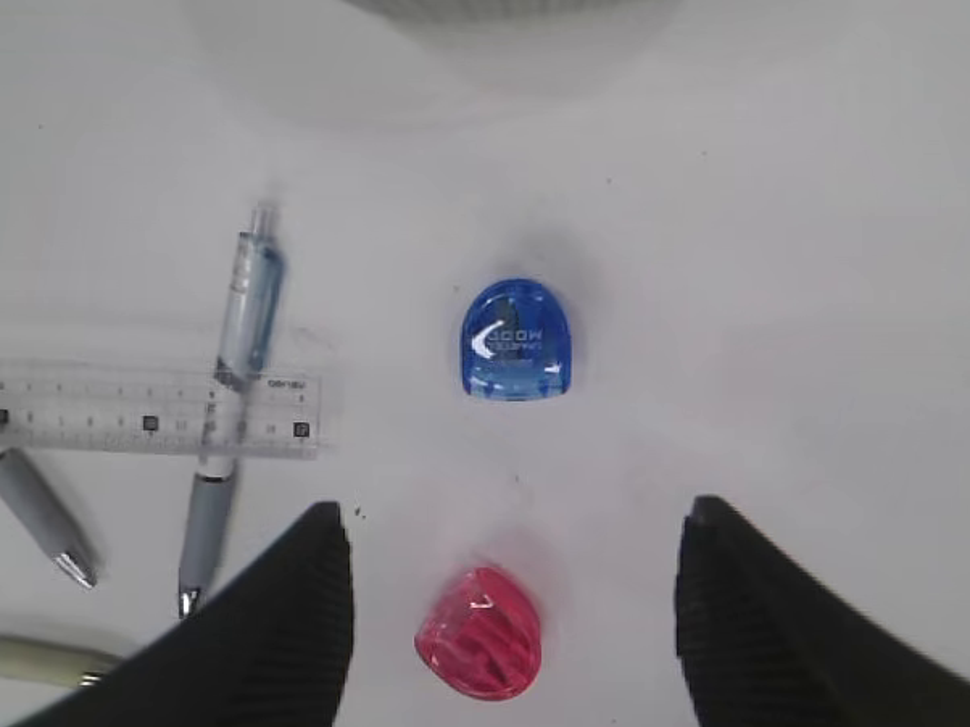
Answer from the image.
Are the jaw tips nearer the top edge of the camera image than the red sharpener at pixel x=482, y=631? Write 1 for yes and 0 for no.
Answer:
1.
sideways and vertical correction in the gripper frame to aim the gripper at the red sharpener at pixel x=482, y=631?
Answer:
Left by 0.8 centimeters; down by 12.3 centimeters.
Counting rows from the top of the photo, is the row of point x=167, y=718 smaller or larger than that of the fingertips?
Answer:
Larger.
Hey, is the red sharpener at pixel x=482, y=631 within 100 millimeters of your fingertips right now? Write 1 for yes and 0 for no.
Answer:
0
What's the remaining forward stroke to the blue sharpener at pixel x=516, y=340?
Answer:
13.3 centimeters.
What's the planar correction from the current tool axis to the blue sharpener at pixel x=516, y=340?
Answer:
Right by 0.4 centimeters; down by 2.7 centimeters.
